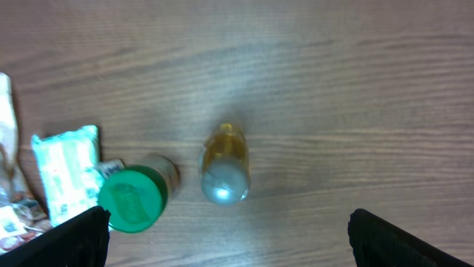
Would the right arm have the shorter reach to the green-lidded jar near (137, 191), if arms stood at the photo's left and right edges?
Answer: No.
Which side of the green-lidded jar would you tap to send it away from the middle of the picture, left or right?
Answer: Right.
